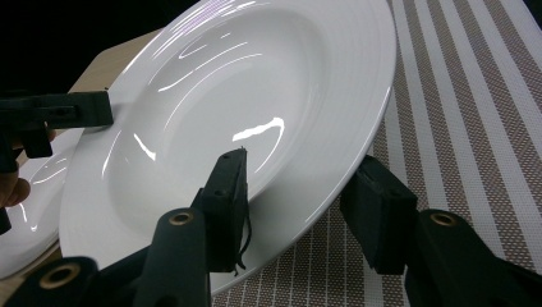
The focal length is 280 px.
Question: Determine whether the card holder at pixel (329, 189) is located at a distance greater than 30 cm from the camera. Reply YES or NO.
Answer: This photo doesn't show any card holder.

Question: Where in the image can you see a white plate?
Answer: (243, 96)

